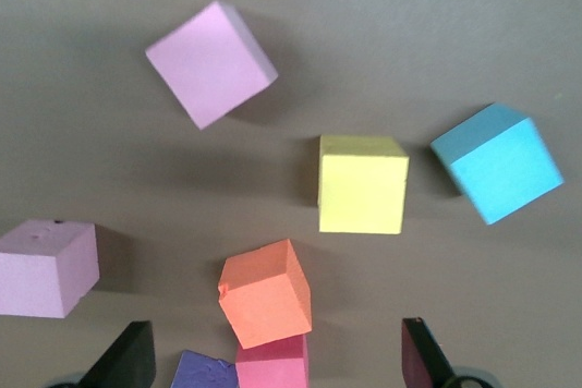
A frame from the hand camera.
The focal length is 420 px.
Please give the horizontal and the vertical move that line up the jaws with the red cube. Report lengths in mm. left 17; down 139
Along the tool's pointing axis, how far past the tip is the red cube, in mm? Leave out the unit. 185
